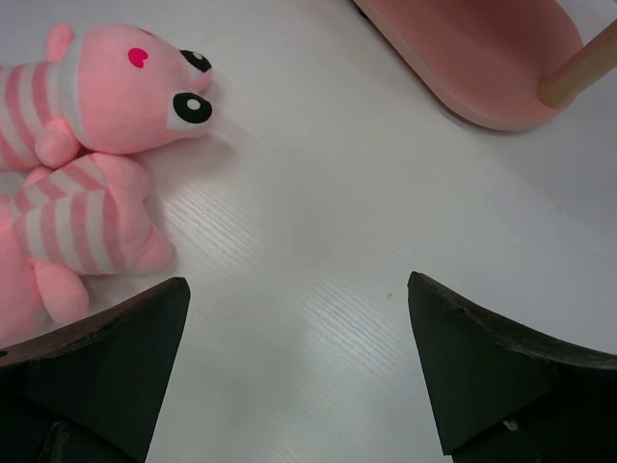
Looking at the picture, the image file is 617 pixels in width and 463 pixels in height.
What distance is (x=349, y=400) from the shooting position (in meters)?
0.310

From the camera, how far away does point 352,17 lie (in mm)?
397

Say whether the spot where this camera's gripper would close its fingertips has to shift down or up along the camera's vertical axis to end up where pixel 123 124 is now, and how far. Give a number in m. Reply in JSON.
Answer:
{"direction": "up", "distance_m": 0.097}

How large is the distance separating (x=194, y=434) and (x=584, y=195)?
425 millimetres

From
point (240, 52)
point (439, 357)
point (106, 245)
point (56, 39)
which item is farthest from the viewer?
point (240, 52)

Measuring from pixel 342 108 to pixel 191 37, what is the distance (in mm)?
164

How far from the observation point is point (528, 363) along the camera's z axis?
0.067 m

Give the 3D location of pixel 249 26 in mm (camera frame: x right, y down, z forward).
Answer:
(-62, -209, 381)

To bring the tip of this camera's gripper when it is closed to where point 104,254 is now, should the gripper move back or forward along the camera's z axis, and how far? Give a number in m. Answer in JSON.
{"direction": "forward", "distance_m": 0.111}

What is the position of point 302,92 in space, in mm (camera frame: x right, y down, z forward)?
(-8, -138, 370)

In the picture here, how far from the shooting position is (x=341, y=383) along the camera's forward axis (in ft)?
1.025

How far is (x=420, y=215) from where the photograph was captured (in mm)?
355

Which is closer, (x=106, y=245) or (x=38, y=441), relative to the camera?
(x=38, y=441)

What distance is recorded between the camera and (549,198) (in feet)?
1.232

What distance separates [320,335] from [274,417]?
0.073m

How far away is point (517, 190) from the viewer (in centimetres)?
37.3

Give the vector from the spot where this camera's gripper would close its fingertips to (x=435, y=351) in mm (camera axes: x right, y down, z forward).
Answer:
(44, 17, -31)

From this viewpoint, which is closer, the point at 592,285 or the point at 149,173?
the point at 149,173

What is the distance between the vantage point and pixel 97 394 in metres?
0.086

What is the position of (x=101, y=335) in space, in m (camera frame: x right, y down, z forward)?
(-0.049, 0.024, 0.089)

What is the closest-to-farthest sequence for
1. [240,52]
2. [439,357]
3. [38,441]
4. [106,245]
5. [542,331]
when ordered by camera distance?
[38,441] → [439,357] → [106,245] → [542,331] → [240,52]

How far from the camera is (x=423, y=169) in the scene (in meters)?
0.366

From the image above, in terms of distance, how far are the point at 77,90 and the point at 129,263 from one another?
4.92 inches

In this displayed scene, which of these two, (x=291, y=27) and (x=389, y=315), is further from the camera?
(x=291, y=27)

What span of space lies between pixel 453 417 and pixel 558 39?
433 mm

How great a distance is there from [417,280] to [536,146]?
333mm

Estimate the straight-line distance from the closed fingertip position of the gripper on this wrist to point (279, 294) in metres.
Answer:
0.178
